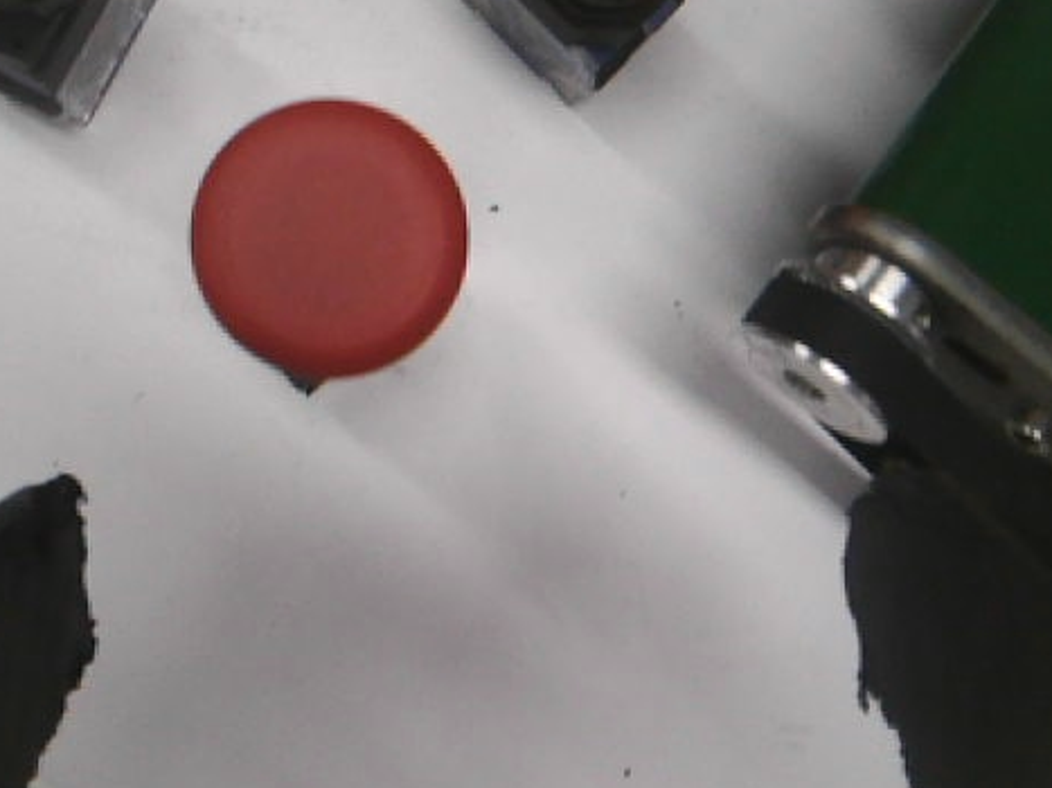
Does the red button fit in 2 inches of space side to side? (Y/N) Y.
